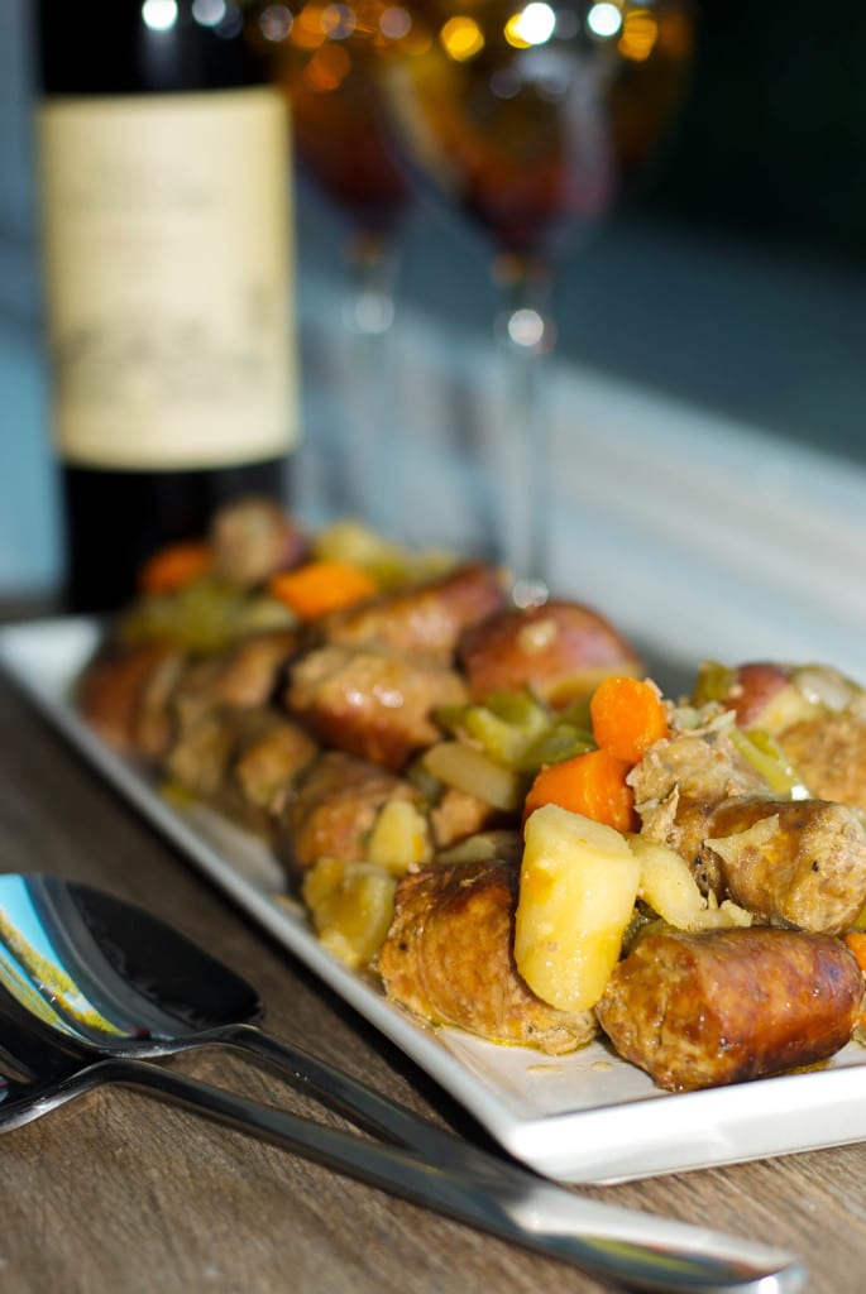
1. I want the depth gap: how far behind the celery piece near (769, 762) is the point at (89, 848)? Round it.
roughly 13 cm
2. Tell me how far into the scene the sliced sausage piece near (469, 959) sits, measured from the camera. Round it.
roughly 63 cm
3. Is it the red skinned potato near (544, 652) or the carrot slice near (587, 789) that's closer to the camera?
the carrot slice
4. how far away is the point at (498, 638) from the camera in this shot
Round it.
roughly 77 cm
5. Need the farther of the browned sausage near (731, 1005) and the point at (101, 54) from the camera.
the point at (101, 54)
6. Check whether the distance from the camera to the potato chunk near (572, 906) is below 100 cm.
yep
7. How far away from the viewer does the point at (89, 192) sit? Round it.
roughly 99 cm
